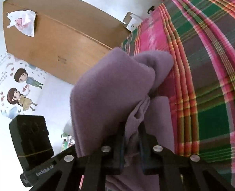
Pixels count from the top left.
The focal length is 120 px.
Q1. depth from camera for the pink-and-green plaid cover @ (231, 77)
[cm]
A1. 8.8

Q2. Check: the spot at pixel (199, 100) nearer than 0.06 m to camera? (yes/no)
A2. No.

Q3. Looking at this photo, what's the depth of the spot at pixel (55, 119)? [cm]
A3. 128.8

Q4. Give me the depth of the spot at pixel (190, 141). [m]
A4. 0.112

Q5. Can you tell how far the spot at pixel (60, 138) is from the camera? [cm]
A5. 122.8

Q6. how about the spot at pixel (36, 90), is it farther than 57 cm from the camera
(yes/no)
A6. Yes.

